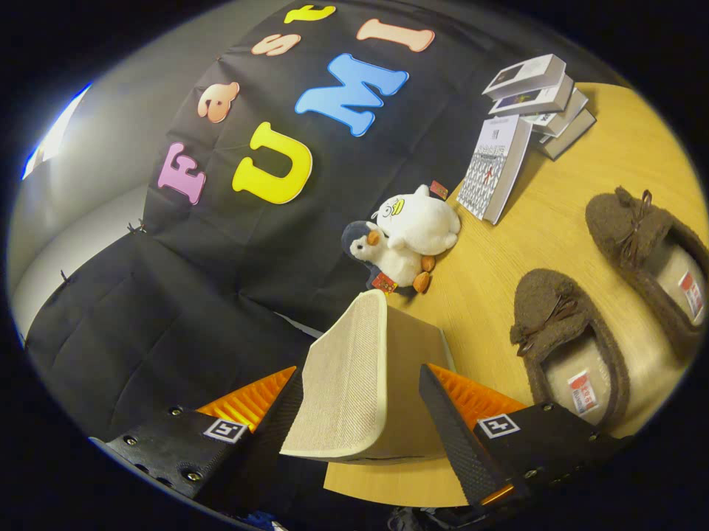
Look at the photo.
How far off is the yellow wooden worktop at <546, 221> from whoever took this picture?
It's about 283 mm away.
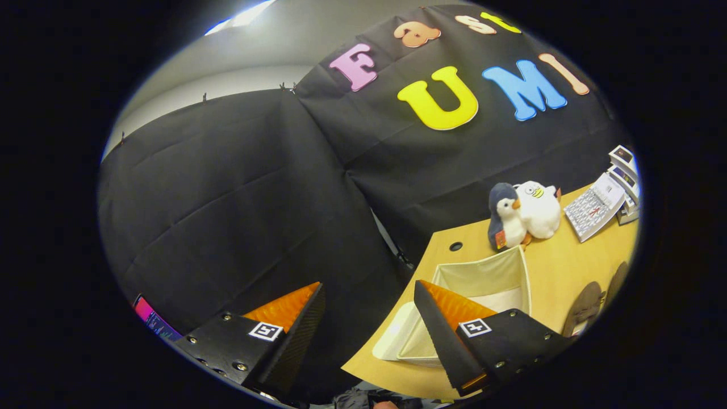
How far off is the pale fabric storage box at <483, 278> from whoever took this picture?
It's about 325 mm away.
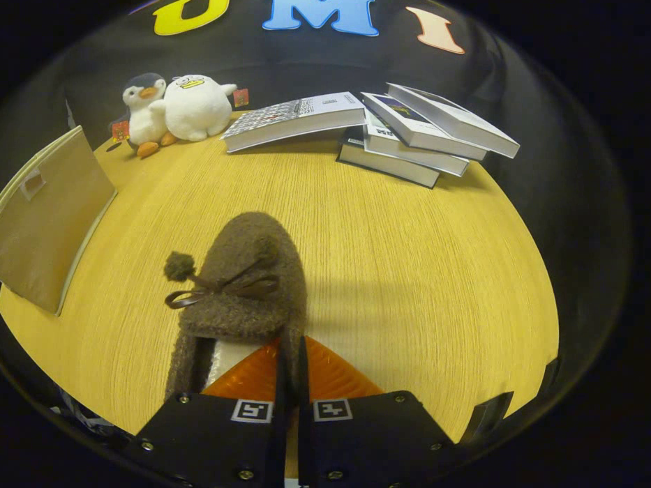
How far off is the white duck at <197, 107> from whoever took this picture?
It's about 318 mm away.
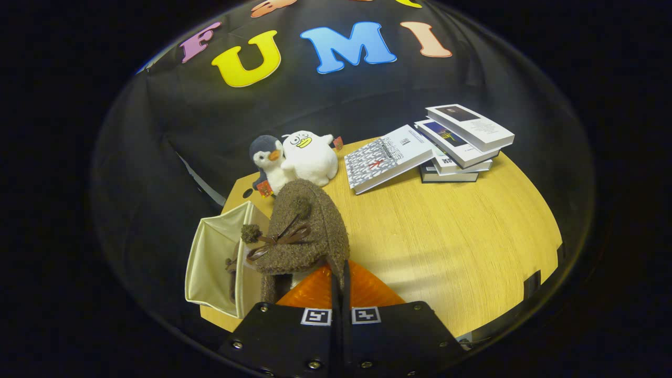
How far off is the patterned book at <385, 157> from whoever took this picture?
It's about 447 mm away.
